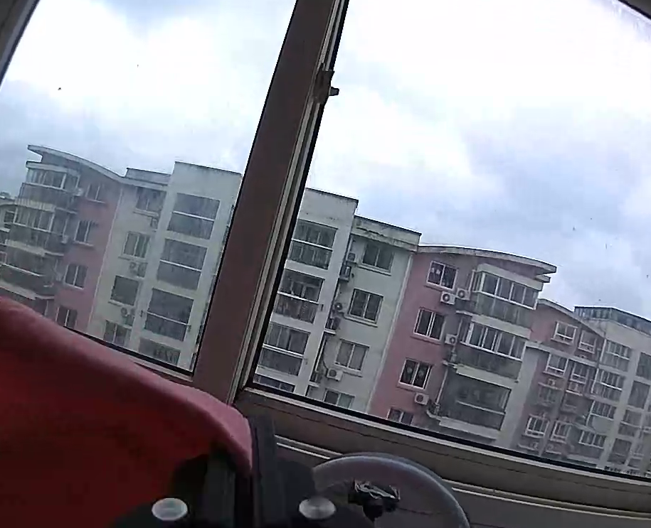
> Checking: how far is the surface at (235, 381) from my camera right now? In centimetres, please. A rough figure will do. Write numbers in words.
Fifty-three centimetres
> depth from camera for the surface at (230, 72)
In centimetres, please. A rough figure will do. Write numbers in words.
Fifty-eight centimetres
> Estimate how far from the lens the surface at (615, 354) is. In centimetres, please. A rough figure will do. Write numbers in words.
Fifty-six centimetres
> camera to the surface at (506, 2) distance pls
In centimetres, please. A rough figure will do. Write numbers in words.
Sixty-one centimetres
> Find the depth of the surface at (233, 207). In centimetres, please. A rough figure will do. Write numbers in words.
Fifty-seven centimetres
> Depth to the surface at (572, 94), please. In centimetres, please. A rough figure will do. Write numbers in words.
Sixty centimetres
